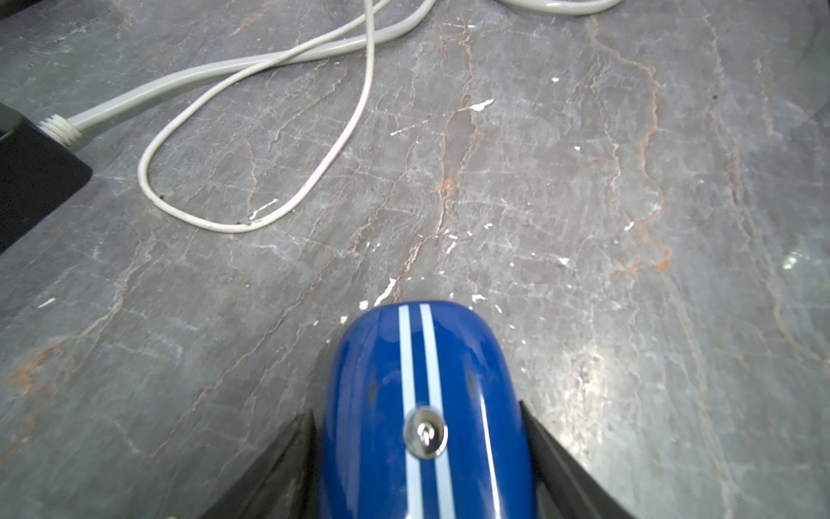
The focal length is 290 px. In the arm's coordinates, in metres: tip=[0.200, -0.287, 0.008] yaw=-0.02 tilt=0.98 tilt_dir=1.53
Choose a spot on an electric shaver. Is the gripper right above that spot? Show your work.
Electric shaver: pixel (422, 382)
Spot straight below the gripper: (412, 426)
Error right in the image ≈ 0.002 m
Error up in the image ≈ 0.009 m
Image right, in the arm's axes = (cos(yaw), sin(yaw)) = (cos(-0.02), sin(-0.02)) = (1.000, -0.020)
Image up, in the arm's axes = (-sin(yaw), cos(yaw)) = (0.020, 1.000)
Move = error right × image right + error up × image up = 0.002 × (1.000, -0.020) + 0.009 × (0.020, 1.000) = (0.002, 0.009) m
Goal = tip + move = (0.200, -0.287) + (0.002, 0.009) = (0.202, -0.278) m
Distance to move = √(0.002² + 0.009²) = 0.009 m
Lined up (within 0.02 m)? 0.009 < 0.02, so yes
